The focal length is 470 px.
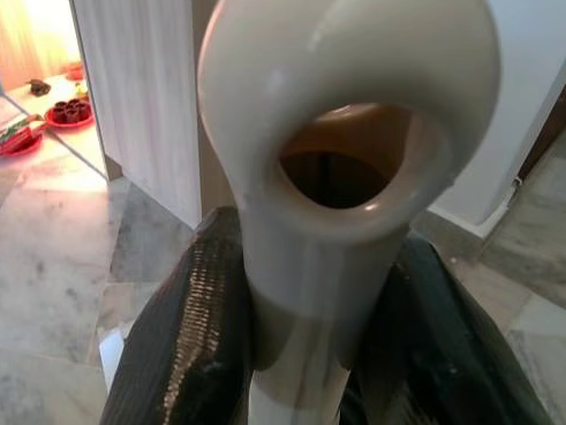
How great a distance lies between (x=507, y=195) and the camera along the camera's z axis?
112.4 centimetres

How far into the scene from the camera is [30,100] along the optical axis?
1.49 m

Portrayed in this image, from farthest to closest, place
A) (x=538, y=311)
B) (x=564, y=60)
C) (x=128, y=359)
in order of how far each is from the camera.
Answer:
1. (x=538, y=311)
2. (x=564, y=60)
3. (x=128, y=359)

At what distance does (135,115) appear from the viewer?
976 millimetres

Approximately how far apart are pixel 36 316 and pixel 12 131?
644mm

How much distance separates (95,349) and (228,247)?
0.92 meters

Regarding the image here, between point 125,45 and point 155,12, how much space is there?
142 mm

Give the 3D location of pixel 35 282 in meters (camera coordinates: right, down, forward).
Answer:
(-0.529, 0.150, 0.982)

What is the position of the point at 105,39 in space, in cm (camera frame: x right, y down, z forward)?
(-35.6, -34.7, 91.1)

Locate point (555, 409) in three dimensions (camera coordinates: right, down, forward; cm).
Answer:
(49.2, 35.6, 88.0)

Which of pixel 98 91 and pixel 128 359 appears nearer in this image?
pixel 128 359

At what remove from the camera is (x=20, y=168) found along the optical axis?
1.25 meters

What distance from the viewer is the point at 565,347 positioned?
3.204 feet

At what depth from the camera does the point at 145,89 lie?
35.25 inches

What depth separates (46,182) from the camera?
4.010 feet

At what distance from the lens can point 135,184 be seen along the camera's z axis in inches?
48.77

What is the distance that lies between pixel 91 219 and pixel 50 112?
0.49 m

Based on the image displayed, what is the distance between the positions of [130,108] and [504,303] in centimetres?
91.2

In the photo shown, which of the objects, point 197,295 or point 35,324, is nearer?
point 197,295

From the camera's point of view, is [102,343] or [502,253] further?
[502,253]

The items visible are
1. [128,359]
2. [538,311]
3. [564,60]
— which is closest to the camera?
[128,359]

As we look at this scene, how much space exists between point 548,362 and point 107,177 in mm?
1101

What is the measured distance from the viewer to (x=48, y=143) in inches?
53.09
